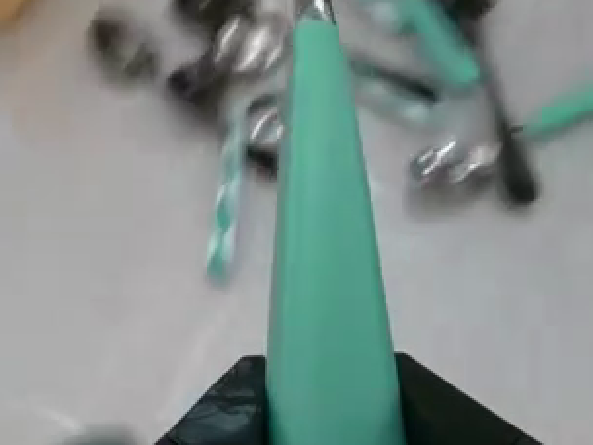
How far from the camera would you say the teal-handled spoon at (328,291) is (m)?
Maybe 0.095 m.
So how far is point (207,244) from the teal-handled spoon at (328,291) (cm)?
I get 27.6 cm.
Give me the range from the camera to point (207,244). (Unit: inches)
Roughly 14.4 in from the viewpoint.
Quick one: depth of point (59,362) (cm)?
Close to 32.6 cm.
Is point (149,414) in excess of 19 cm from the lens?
Yes
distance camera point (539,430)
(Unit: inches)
The depth is 12.4 in.
